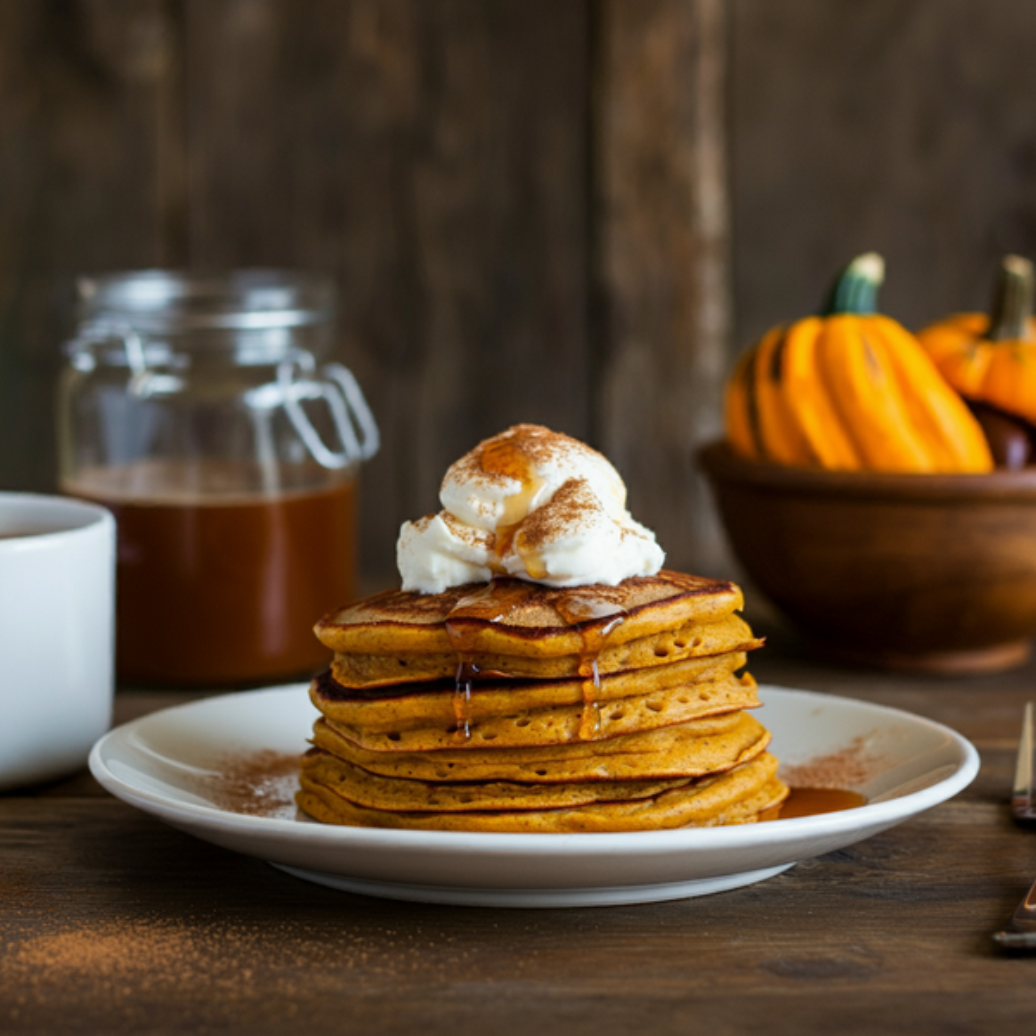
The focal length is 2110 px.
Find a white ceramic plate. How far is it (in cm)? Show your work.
Pixel: (532, 865)
Edge pixels: (97, 776), (960, 789)
Size in pixels = sqrt((960 - 97)^2 + (789 - 776)^2) = 863 px
Physical size ≈ 19.8 cm
Depth = focal length * physical size / size in pixels = 2110 * 19.8 / 863 = 48.4 cm
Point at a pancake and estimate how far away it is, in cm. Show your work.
Pixel: (594, 815)
Edge pixels: (308, 812), (784, 795)
Size in pixels = sqrt((784 - 308)^2 + (812 - 795)^2) = 476 px
Physical size ≈ 11.3 cm
Depth = focal length * physical size / size in pixels = 2110 * 11.3 / 476 = 50.1 cm
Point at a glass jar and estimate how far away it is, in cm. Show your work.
Pixel: (214, 468)
Edge pixels: (187, 275), (242, 682)
Size in pixels = sqrt((242 - 187)^2 + (682 - 275)^2) = 411 px
Physical size ≈ 14.1 cm
Depth = focal length * physical size / size in pixels = 2110 * 14.1 / 411 = 72.4 cm
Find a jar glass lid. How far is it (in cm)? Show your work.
Pixel: (208, 299)
Edge pixels: (80, 299), (334, 299)
Size in pixels = 334 - 80 = 254 px
Physical size ≈ 8.8 cm
Depth = focal length * physical size / size in pixels = 2110 * 8.8 / 254 = 73.1 cm
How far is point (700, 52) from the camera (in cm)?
95.8
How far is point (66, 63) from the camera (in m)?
0.972
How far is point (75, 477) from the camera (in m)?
0.726
